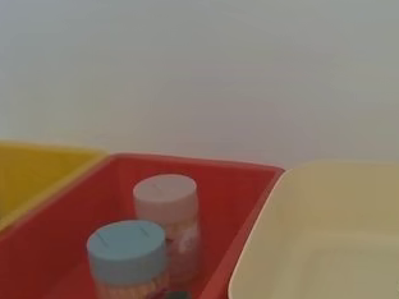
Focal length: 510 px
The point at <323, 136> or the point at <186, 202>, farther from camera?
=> The point at <323, 136> is deeper.
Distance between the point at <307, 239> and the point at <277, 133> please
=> It's about 4.9 inches.
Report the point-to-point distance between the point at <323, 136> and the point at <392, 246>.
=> The distance is about 5.2 inches.
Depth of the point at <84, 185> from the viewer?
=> Around 18.2 inches.
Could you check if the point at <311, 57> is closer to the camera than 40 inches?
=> yep
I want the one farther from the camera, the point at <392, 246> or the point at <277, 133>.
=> The point at <277, 133> is further away.
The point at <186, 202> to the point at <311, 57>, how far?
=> About 8.0 inches, straight-line.
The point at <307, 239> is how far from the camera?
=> The point at <307, 239> sits about 18.1 inches away.
